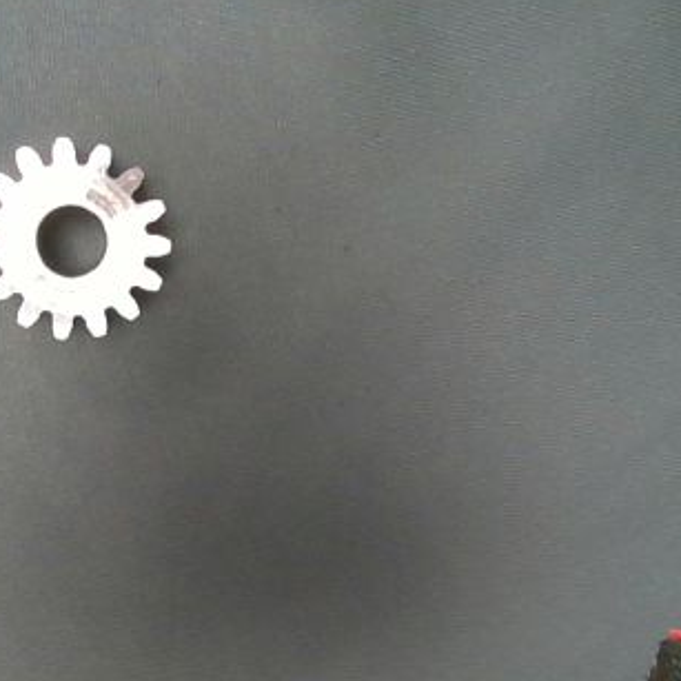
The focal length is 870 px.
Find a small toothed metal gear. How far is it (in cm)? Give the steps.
Position in the image: (45, 189)
Edges: (11, 296), (138, 169)
Size in pixels = sqrt((138 - 11)^2 + (296 - 169)^2) = 180 px
True size ≈ 3.9 cm
Depth = focal length * true size / size in pixels = 870 * 3.9 / 180 = 18.9 cm
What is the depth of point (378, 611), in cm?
23.8
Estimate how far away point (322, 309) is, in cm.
21.5
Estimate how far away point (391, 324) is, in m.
0.219
